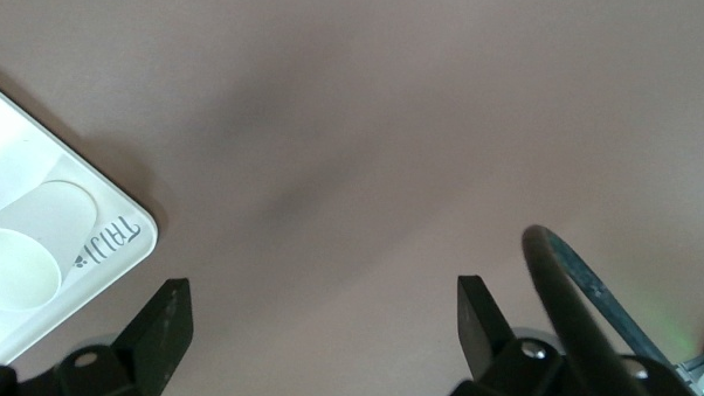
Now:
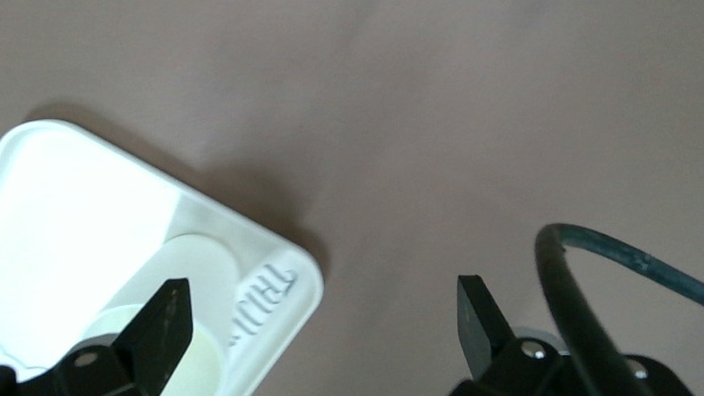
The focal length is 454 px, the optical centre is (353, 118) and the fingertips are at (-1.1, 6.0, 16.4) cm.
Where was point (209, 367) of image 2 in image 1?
[50, 280]
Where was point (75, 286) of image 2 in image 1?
out of view
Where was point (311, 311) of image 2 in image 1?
[145, 256]
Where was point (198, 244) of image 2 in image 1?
[70, 192]
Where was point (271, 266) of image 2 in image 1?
[123, 219]
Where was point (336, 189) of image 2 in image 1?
[183, 178]
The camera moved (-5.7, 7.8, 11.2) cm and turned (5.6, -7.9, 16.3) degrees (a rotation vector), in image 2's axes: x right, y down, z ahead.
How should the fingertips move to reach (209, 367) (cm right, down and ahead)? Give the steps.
Same point in image 1: (50, 280)
Lens distortion: small
Without the rotation = (50, 280) rotated by (-5.6, 7.9, -16.3) degrees = (181, 387)
Shift in x = 181 - 209 = -28 px
Pixels from centre = 181 - 353 = -172 px
Depth = (focal length · move right - pixels from centre · move ahead) / shift = (454 · (-5.7) - (-172) · 11.2) / (-28) = (-2587.8 - (-1926.4)) / (-28) = -661.4 / (-28) = 23.6 cm
Right of the camera ≈ -7.6 cm
Down from the camera ≈ 13.1 cm
From the fingertips = (right, down, depth) - fingertips = (-7.6, 13.1, 23.6) - (-1.1, 6.0, 16.4) = (-6.5, 7.1, 7.2) cm
Between the fingers? no
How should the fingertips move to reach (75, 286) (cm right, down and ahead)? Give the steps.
Same point in image 1: out of view, so can't triangulate
Estimated depth ≈ 30.9 cm
Right of the camera ≈ -19.2 cm
Down from the camera ≈ 11.6 cm
From the fingertips = (right, down, depth) - fingertips = (-19.2, 11.6, 30.9) - (-1.1, 6.0, 16.4) = (-18.1, 5.6, 14.5) cm
Between the fingers? no
